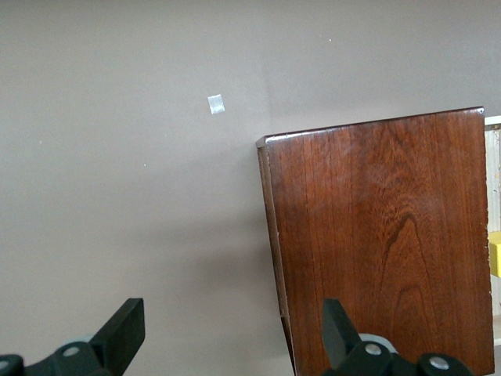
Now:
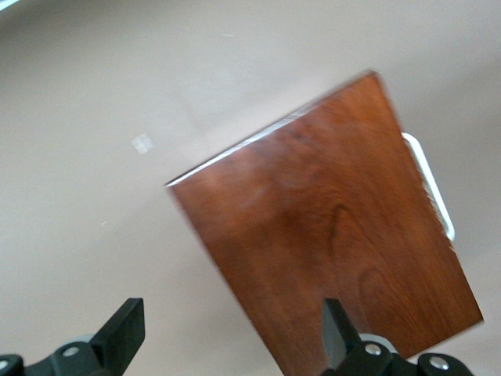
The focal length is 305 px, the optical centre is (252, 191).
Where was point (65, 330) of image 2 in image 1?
[58, 258]
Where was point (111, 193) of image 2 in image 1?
[164, 139]
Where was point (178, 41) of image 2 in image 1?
[284, 26]
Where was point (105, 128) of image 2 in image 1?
[185, 77]
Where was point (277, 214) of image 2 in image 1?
[352, 202]
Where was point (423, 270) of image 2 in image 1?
[458, 303]
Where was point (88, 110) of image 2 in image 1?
[176, 53]
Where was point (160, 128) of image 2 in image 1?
[237, 96]
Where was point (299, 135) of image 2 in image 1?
[397, 137]
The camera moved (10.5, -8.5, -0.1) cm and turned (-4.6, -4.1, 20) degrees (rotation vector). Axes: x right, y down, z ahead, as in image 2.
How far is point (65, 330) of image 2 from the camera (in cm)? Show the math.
Match in image 1: (58, 258)
Lens distortion: small
Corrected for the turn = (58, 258) rotated by (4.6, 4.1, -20) degrees = (119, 286)
Disparity in x = 119 − 65 = 54 px
Pixels from centre = 119 − 252 = -133 px
Depth = (focal length × move right − pixels from centre × move ahead) ÷ disparity = (305 × 10.5 − (-133) × (-0.1)) ÷ 54 = (3202.5 − 13.3) ÷ 54 = 3189.2 ÷ 54 = 59.1 cm
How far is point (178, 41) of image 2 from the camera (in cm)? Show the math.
Match in image 1: (284, 26)
Lens distortion: small
Corrected for the turn = (284, 26) rotated by (4.6, 4.1, -20) degrees = (242, -12)
Disparity in x = 242 − 178 = 64 px
Pixels from centre = 242 − 252 = -10 px
Depth = (focal length × move right − pixels from centre × move ahead) ÷ disparity = (305 × 10.5 − (-10) × (-0.1)) ÷ 64 = (3202.5 − 1) ÷ 64 = 3201.5 ÷ 64 = 50.0 cm
